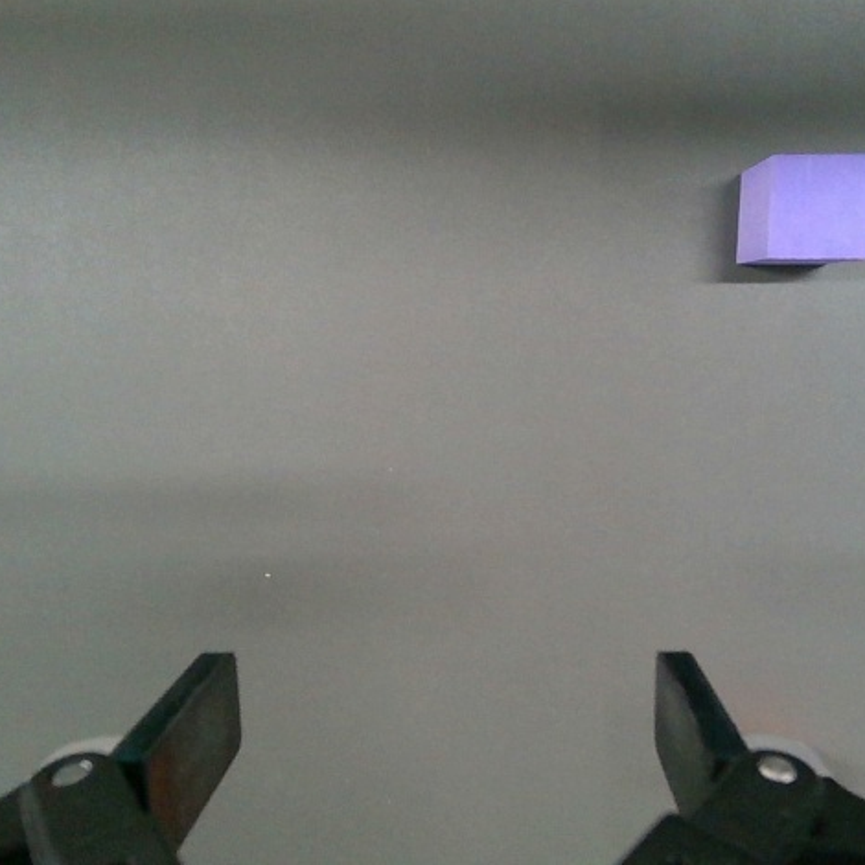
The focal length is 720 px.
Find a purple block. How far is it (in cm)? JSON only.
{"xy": [808, 203], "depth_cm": 41.4}
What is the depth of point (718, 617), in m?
0.518
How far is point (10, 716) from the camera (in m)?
0.562
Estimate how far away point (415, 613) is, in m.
0.530
